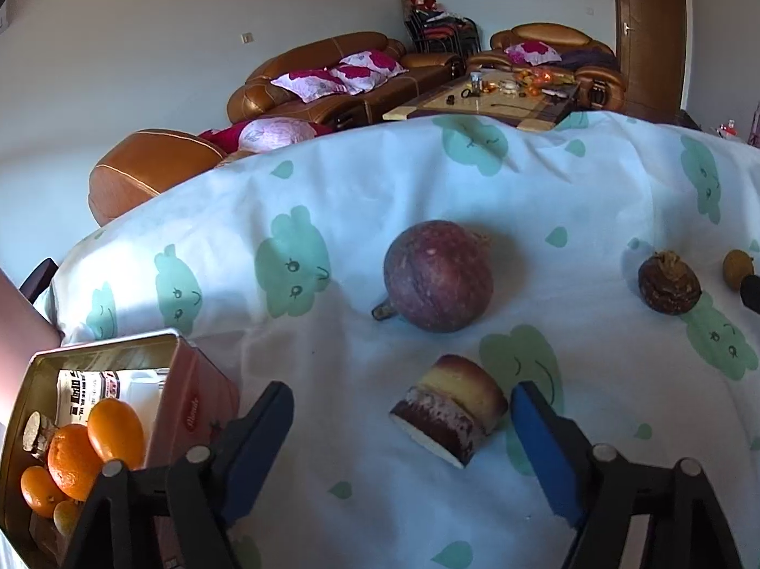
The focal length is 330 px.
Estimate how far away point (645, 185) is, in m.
0.151
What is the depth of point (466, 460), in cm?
9.7
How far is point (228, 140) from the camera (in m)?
1.063
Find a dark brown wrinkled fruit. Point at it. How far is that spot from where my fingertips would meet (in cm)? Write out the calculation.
Where the fingertips would meet: pixel (400, 385), depth ≈ 13.1 cm
Dark brown wrinkled fruit: pixel (438, 281), depth ≈ 12.7 cm
Ahead = object depth - fingertip depth = 12.7 - 13.1 = -0.4 cm
Right of the fingertips ≈ 1.5 cm
Down from the fingertips ≈ -4.1 cm
Distance = sqrt(ahead^2 + right^2 + down^2) = sqrt((-0.4)^2 + 1.5^2 + (-4.1)^2) = 4.4 cm
